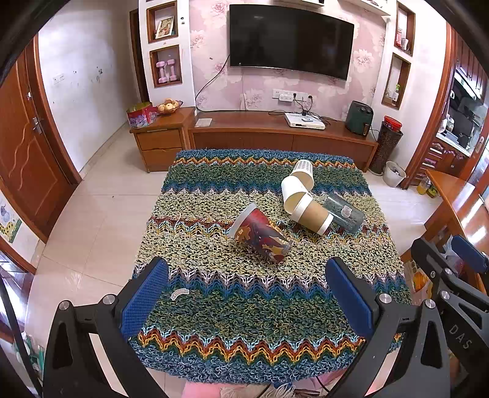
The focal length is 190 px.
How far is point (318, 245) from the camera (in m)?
0.402
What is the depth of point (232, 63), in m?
1.262
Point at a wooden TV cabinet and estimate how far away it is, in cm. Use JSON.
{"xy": [275, 135], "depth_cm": 142.3}
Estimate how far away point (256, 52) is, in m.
1.184
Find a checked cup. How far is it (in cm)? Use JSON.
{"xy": [303, 173], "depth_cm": 46.7}
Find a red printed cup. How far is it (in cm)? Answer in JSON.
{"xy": [263, 237], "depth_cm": 34.3}
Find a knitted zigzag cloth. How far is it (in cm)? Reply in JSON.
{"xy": [244, 306], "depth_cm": 31.6}
